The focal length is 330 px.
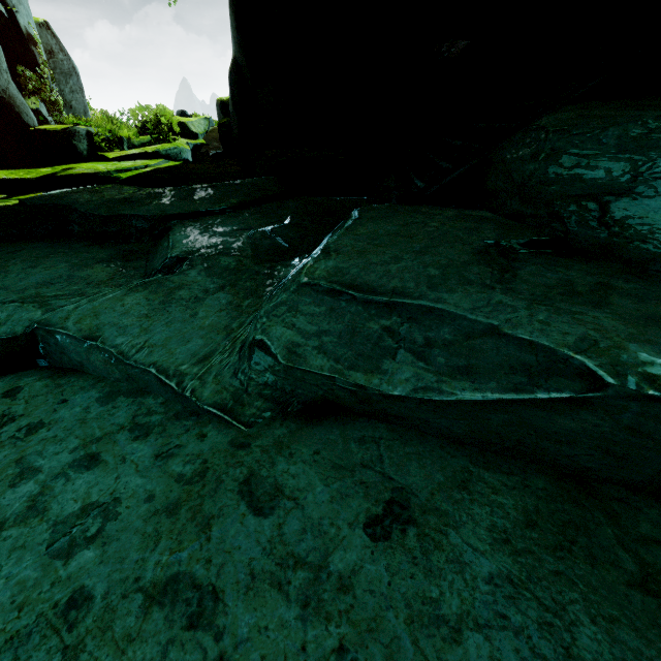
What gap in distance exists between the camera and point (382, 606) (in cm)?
108

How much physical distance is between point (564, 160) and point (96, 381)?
362 centimetres

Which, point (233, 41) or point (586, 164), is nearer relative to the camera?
point (586, 164)

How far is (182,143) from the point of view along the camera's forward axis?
10906 millimetres

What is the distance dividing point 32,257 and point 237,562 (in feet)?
15.9

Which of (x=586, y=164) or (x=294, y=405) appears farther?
(x=586, y=164)

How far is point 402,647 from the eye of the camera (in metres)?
1.00

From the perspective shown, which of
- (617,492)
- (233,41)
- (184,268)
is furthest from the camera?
(233,41)

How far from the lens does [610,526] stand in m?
1.29

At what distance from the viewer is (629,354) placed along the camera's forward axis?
4.17 feet

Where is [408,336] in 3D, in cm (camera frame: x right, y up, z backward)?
(41, -3, -175)

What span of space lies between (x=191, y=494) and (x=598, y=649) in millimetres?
1508

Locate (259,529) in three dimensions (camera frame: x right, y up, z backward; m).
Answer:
(-0.28, -0.79, -1.31)

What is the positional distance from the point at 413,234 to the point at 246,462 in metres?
2.17

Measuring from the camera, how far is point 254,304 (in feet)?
8.78

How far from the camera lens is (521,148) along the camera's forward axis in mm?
2781

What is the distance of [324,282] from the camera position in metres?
2.18

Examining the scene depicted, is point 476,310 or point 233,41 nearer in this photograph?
point 476,310

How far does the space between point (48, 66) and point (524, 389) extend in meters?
13.6

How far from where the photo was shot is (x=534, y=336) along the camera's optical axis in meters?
1.46

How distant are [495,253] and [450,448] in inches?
57.6

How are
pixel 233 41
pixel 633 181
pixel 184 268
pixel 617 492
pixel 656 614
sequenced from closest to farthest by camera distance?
pixel 656 614, pixel 617 492, pixel 633 181, pixel 184 268, pixel 233 41

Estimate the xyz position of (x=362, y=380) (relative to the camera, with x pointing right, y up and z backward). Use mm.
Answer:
(160, -254, -1679)
